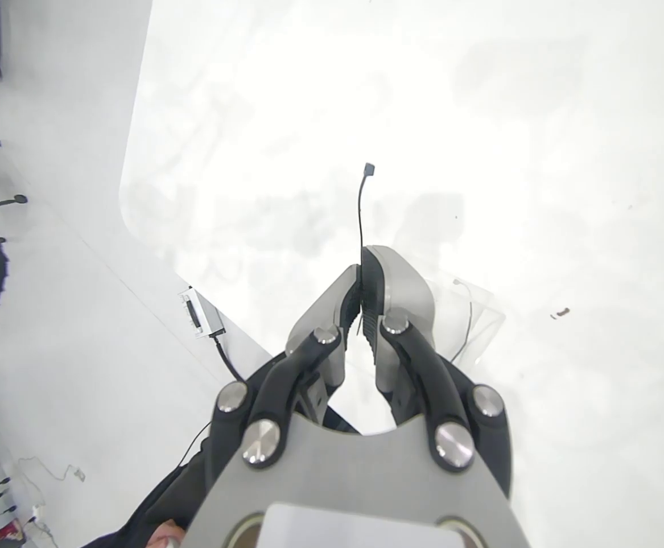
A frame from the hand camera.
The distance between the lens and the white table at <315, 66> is 20.8 centimetres.
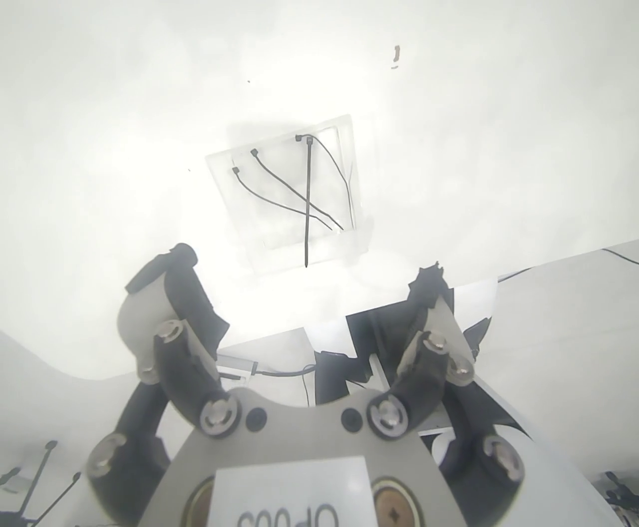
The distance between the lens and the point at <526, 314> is 114.2 centimetres.
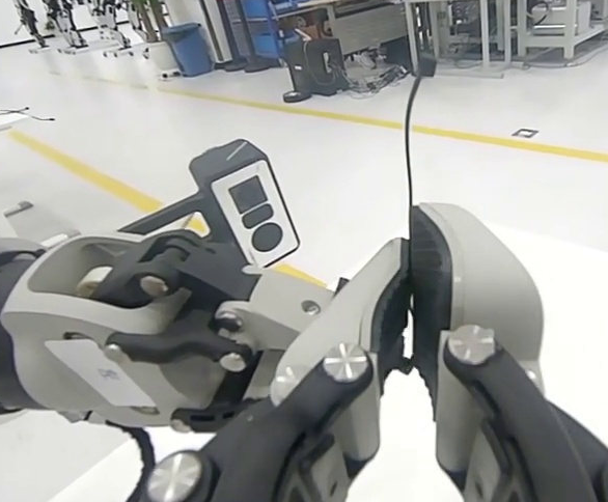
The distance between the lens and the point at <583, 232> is 158.3 centimetres.
